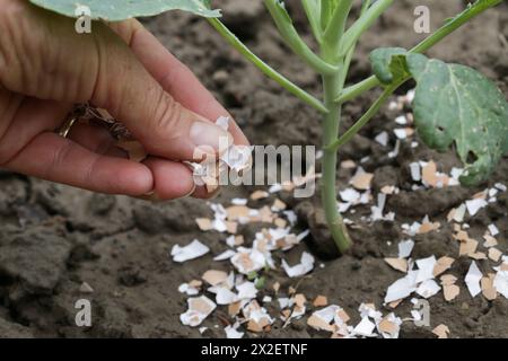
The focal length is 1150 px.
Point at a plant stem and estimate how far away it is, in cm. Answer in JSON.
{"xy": [332, 155], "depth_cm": 46.6}
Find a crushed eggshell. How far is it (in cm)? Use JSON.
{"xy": [189, 252], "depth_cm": 51.2}
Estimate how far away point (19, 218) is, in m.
0.533
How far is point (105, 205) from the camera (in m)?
0.535
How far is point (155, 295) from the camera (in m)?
0.495
